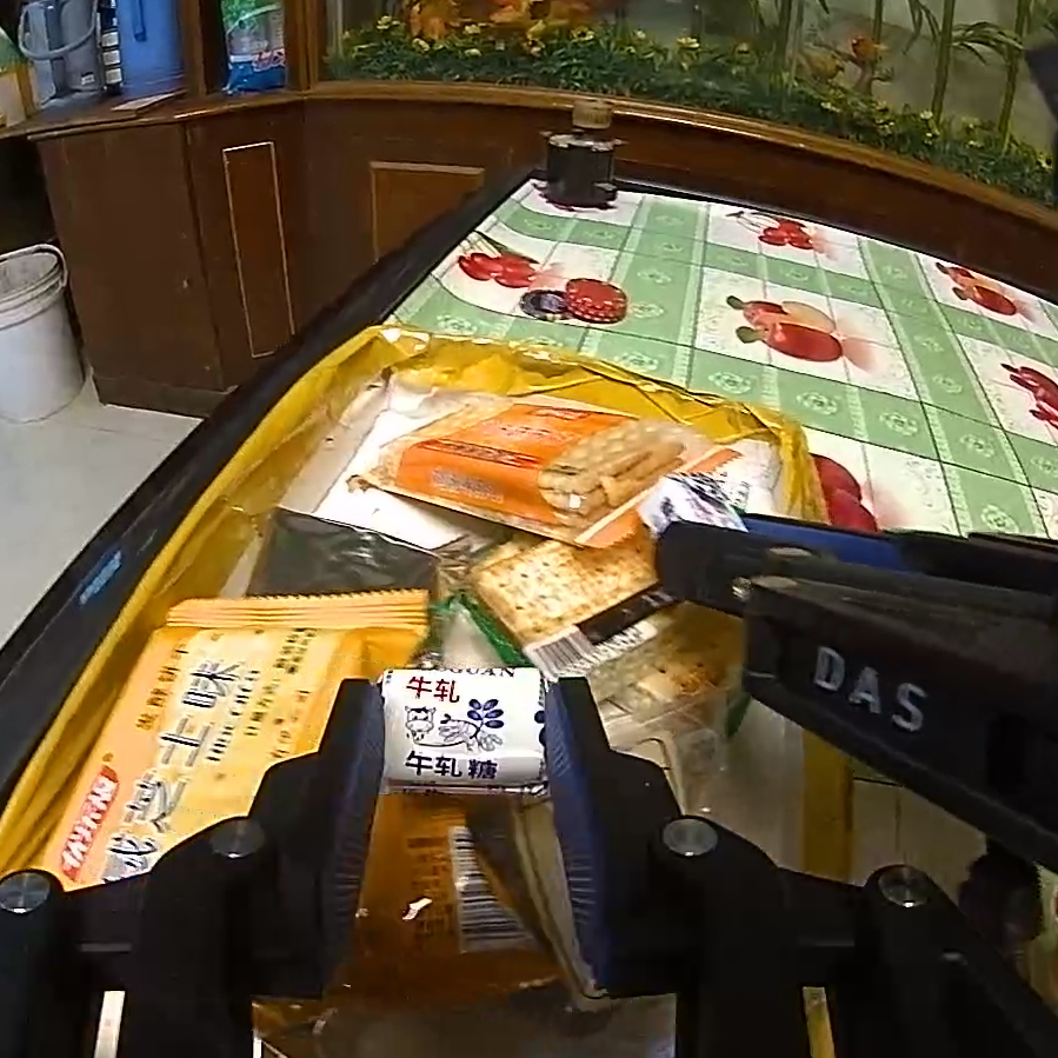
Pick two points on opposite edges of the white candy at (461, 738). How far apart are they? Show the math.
Physical span ≈ 2.2 cm
Edge pixels: (461, 668), (462, 793)
Span in pixels = √((462 − 461)² + (793 − 668)²) = 125 px
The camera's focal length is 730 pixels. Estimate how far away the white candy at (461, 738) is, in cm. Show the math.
Depth = focal length × physical span ÷ span in pixels = 730 × 2.2 ÷ 125 = 12.8 cm
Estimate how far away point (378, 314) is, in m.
0.375
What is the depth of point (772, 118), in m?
1.053
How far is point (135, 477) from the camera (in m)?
1.461
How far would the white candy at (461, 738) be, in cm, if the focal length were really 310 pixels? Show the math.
Depth = focal length × physical span ÷ span in pixels = 310 × 2.2 ÷ 125 = 5.5 cm
